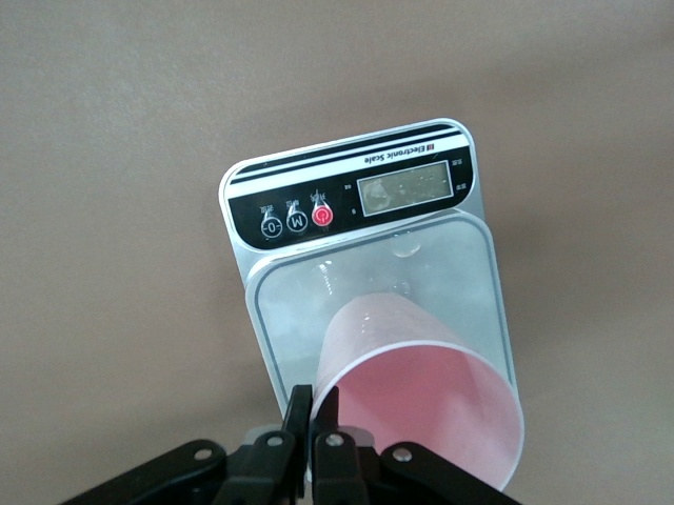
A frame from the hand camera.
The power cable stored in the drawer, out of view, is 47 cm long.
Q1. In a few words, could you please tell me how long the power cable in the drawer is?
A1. 47 cm long.

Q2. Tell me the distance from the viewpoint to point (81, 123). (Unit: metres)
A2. ~0.222 meters

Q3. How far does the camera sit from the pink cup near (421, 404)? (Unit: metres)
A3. ~0.210 meters

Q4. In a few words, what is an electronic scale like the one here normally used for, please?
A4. Weighing things.

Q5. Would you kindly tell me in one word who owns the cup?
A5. Unknown

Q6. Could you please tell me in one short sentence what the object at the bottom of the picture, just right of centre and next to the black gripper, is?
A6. It is a pink plastic-looking cup.

